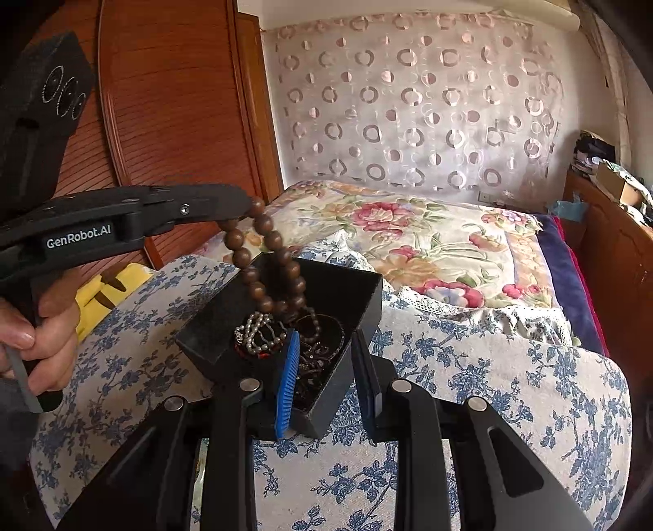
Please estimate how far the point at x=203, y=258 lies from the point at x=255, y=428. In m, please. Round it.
0.37m
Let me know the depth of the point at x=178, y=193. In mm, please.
97mm
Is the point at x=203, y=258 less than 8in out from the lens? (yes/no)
no
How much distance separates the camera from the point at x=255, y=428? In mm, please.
61mm
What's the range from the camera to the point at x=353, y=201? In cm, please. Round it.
120cm
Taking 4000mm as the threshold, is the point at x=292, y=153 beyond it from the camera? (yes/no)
no
